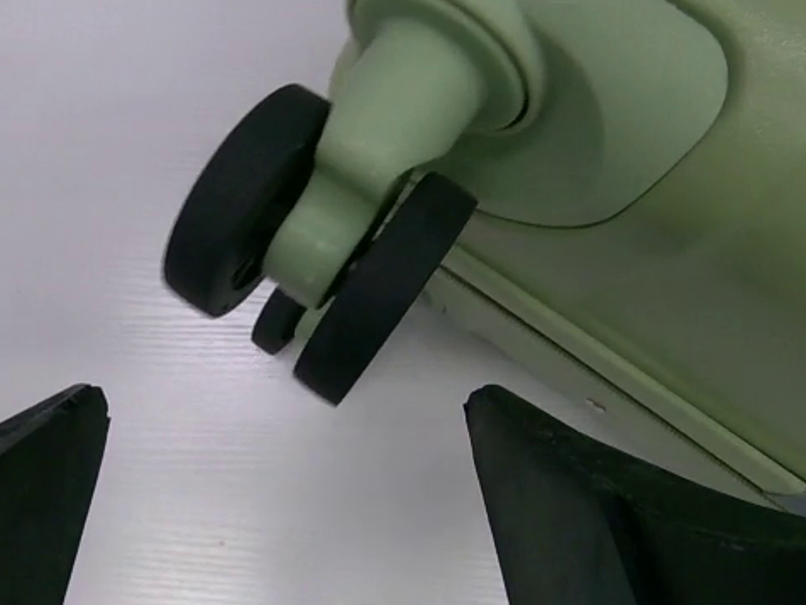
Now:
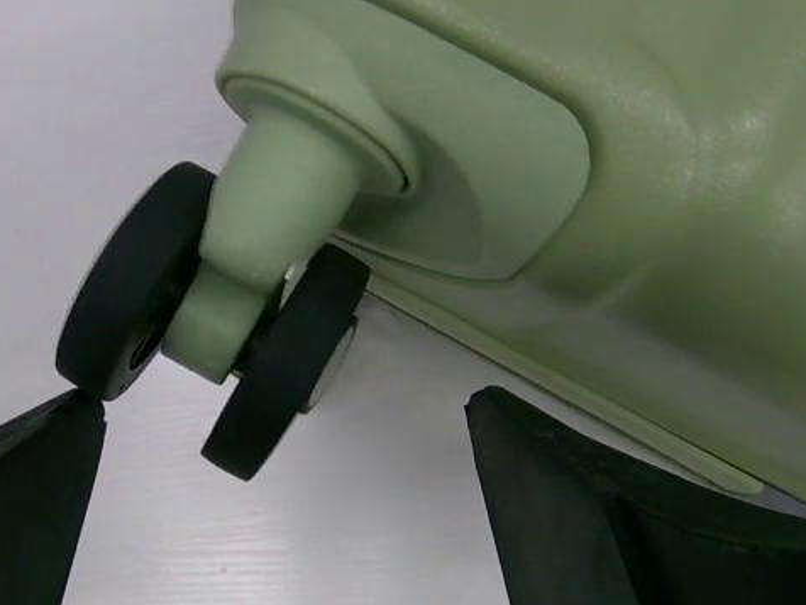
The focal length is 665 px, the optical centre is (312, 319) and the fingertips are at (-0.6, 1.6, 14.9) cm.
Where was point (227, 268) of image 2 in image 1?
[345, 166]
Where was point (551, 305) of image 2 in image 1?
[641, 256]
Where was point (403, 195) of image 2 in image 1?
[513, 130]
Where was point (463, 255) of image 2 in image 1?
[563, 197]
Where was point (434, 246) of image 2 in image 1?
[530, 192]
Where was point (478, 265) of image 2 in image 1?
[578, 206]
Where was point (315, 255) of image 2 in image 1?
[421, 181]
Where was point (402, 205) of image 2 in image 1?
[503, 148]
